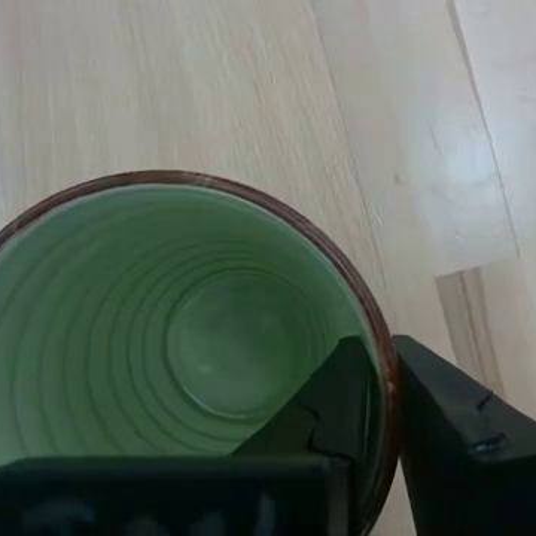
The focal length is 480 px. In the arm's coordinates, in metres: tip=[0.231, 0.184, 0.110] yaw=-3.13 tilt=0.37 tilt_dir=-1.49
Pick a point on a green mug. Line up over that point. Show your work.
Green mug: at (154, 350)
Spot straight below the gripper: (355, 309)
Gap right in the image ≈ -0.067 m
Gap up in the image ≈ -0.007 m
Image right, in the arm's axes = (cos(yaw), sin(yaw)) = (cos(-3.13), sin(-3.13)) = (-1.000, -0.012)
Image up, in the arm's axes = (-sin(yaw), cos(yaw)) = (0.012, -1.000)
Move = gap right × image right + gap up × image up = -0.067 × (-1.000, -0.012) + (-0.007) × (0.012, -1.000) = (0.067, 0.008) m
New position = tip + move = (0.231, 0.184) + (0.067, 0.008) = (0.298, 0.192) m
Distance to move = √(0.067² + 0.008²) = 0.067 m
Already lined up (within 0.02 m)? 0.067 ≥ 0.02, so no
